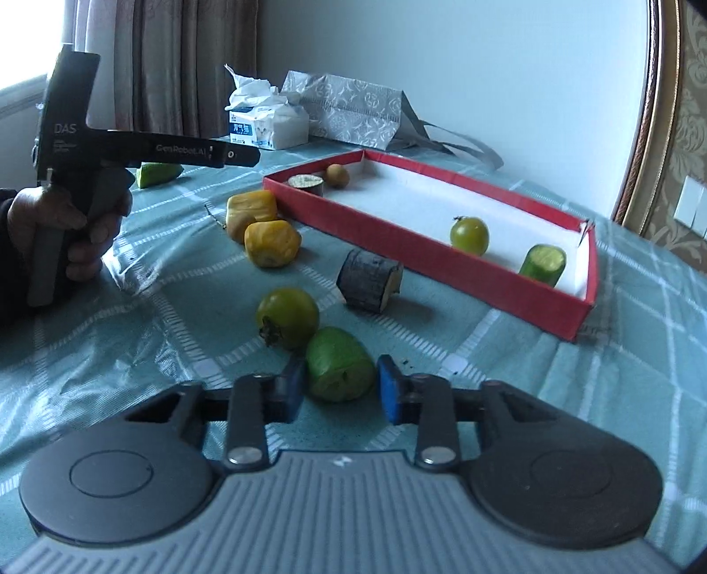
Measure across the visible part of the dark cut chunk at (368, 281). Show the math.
True size ≈ 3.7 cm
Opposite edges: (359, 310), (378, 255)
Apparent size = sqrt((378 - 359)^2 + (310 - 255)^2) = 58 px
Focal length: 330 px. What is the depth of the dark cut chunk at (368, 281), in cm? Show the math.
Distance = focal length * true size / apparent size = 330 * 3.7 / 58 = 21.1 cm
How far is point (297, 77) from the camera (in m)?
0.593
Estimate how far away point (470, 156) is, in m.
0.556
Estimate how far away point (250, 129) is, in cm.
53.5
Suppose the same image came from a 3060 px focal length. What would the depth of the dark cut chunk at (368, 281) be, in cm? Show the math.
Distance = focal length * true size / apparent size = 3060 * 3.7 / 58 = 195.2 cm
